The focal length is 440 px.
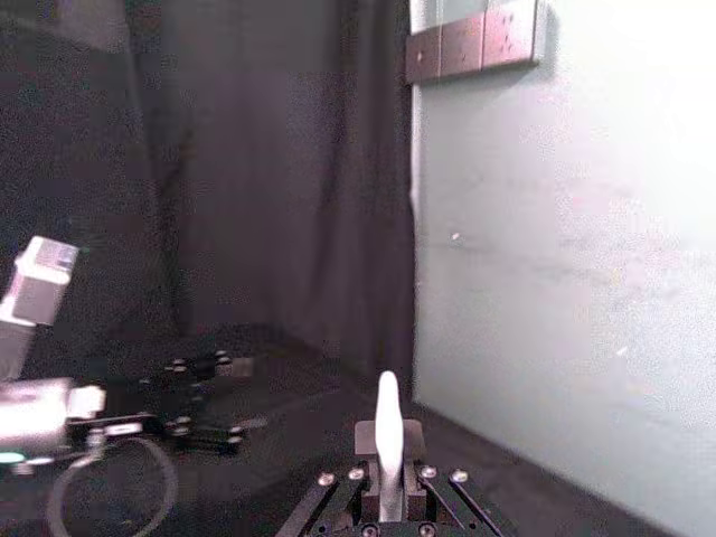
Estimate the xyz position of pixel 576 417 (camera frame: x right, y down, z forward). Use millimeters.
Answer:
(375, 254, 748)

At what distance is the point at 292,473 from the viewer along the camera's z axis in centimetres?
46.1

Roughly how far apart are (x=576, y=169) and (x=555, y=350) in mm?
306

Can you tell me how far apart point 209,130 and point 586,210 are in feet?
2.114

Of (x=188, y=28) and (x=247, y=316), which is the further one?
(x=247, y=316)

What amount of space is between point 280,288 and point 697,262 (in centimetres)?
70.3

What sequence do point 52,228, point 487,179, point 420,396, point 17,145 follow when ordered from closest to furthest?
point 17,145 < point 52,228 < point 487,179 < point 420,396

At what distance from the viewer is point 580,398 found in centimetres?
73.9

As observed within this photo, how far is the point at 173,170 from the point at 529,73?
2.037ft

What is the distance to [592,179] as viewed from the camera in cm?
67.2

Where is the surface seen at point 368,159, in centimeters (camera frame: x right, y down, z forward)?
(2.3, -22.3, 89.5)

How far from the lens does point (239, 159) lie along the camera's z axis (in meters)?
0.814

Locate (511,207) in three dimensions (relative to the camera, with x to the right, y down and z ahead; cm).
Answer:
(27.4, -11.0, 78.0)

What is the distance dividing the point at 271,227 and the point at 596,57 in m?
0.616

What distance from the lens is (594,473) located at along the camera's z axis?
740 millimetres

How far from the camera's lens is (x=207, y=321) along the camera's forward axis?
2.857 feet

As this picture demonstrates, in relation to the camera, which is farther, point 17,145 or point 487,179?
point 487,179

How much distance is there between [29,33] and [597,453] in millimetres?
1083

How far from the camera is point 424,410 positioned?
576mm

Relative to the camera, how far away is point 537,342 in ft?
2.563

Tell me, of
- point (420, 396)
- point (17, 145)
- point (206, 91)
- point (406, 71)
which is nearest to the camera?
point (17, 145)

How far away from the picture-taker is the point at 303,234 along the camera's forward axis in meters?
0.901
